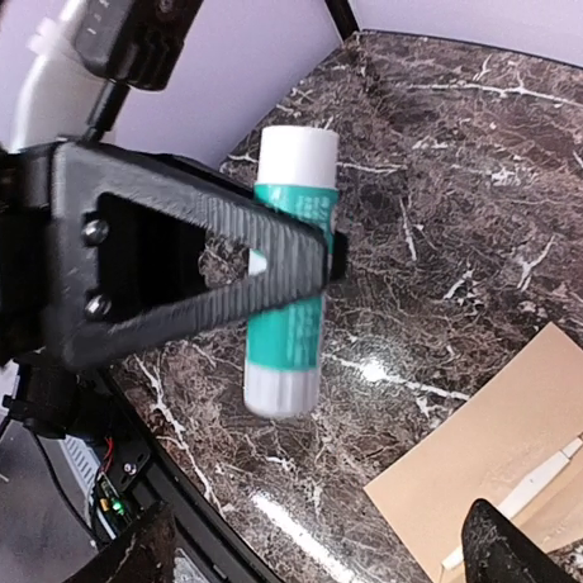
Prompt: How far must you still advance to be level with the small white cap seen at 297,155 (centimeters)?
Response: 5.3 centimeters.

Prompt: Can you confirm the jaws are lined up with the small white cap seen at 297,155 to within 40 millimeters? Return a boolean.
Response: False

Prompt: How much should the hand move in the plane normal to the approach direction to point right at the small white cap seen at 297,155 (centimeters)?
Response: Left by 0.6 centimeters; up by 7.5 centimeters.

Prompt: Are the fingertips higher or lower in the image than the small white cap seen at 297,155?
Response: Lower.

